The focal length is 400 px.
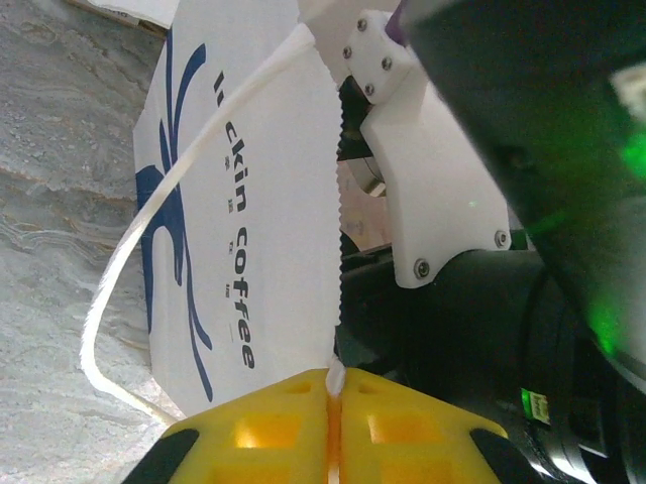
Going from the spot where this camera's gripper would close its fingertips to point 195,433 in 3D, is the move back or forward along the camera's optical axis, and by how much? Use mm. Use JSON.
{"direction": "back", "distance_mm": 30}

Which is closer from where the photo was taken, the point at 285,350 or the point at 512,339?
the point at 512,339

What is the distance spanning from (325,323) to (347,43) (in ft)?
0.30

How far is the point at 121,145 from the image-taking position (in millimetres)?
328

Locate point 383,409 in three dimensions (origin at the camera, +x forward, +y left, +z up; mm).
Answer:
(70, -10, -30)

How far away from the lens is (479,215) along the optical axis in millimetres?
131

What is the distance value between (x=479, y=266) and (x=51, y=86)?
1.126 feet

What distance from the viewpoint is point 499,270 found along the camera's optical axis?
109 mm

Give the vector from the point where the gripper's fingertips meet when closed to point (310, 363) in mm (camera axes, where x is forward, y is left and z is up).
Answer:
(13, 6, 3)

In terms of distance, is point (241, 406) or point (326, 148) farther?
point (326, 148)

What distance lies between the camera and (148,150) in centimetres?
29.3

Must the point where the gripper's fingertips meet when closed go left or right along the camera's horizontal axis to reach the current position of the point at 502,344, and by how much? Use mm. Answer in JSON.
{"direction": "right", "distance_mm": 42}

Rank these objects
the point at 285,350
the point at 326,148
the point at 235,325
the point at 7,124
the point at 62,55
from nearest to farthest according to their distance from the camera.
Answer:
the point at 326,148 < the point at 285,350 < the point at 235,325 < the point at 7,124 < the point at 62,55

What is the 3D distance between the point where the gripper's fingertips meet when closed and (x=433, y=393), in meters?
0.04

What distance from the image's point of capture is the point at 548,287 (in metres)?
0.10

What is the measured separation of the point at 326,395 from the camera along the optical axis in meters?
0.08

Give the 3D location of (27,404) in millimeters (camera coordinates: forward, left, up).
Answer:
(282, 216, -117)

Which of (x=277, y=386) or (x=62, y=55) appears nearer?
(x=277, y=386)

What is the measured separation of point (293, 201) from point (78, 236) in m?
0.27

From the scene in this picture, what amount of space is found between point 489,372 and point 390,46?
3.84 inches

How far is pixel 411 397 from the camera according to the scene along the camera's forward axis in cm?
7.4

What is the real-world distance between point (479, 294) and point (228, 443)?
0.08 metres

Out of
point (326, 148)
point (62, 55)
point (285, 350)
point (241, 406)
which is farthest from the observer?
point (62, 55)

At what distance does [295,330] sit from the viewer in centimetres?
11.2

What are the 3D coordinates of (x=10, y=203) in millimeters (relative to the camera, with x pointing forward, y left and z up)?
(284, 230, 29)

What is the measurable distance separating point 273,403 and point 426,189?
3.10 inches

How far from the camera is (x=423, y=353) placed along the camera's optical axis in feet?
0.40
